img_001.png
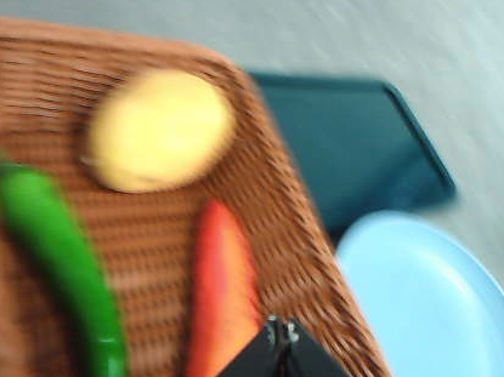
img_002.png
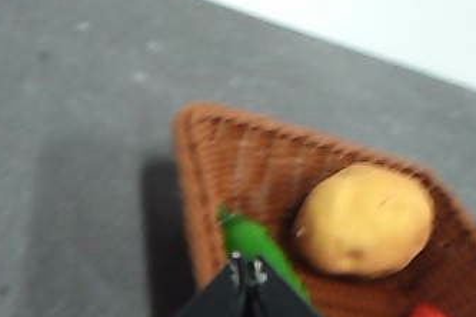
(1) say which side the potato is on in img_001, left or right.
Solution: left
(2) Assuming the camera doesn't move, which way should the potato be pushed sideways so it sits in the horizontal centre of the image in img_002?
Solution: left
